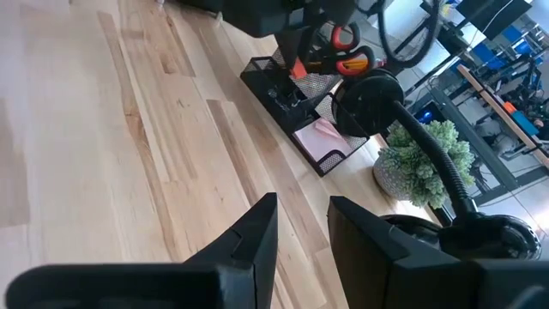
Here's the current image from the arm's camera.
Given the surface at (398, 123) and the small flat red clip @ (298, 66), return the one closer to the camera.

the small flat red clip @ (298, 66)

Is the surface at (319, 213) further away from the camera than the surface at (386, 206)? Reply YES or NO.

NO

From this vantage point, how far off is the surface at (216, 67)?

41.0 cm

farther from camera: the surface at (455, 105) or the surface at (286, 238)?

the surface at (455, 105)

